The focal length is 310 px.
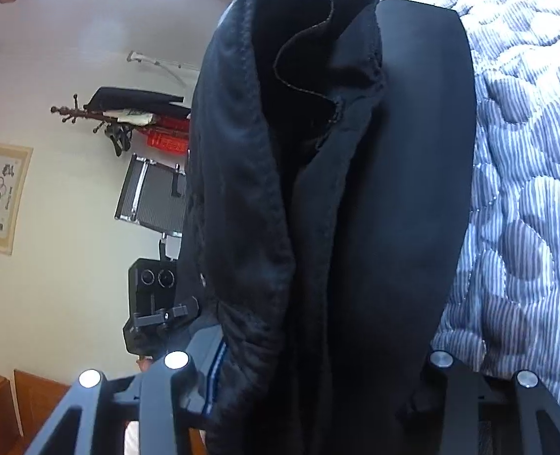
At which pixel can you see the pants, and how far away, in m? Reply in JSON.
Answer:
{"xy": [268, 201], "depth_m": 0.067}

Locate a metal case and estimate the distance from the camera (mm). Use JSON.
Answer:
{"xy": [154, 197], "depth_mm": 1800}

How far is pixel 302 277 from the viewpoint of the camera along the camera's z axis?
7.1cm

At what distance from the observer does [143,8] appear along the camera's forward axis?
1.69 metres

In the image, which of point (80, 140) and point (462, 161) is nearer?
point (462, 161)

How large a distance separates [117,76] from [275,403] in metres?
2.79

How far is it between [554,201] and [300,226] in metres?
0.08

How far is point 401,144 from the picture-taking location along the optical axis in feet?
0.25

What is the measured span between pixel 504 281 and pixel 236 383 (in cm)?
8.9

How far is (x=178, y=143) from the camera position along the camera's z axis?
209.8 cm

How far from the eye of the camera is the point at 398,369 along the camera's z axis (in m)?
0.07

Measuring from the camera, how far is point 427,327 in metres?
0.07

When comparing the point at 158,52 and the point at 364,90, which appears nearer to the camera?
the point at 364,90

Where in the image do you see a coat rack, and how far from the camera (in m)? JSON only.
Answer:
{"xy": [110, 117], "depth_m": 1.834}

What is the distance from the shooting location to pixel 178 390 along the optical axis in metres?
0.07

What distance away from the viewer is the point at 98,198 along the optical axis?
205.4 centimetres

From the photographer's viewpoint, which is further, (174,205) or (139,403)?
(174,205)

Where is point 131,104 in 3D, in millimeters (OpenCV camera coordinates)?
(-1036, -829, 1791)

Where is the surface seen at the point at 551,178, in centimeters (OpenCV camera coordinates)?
(8.9, -1.7, 7.0)

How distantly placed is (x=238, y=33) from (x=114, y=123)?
226.5 cm
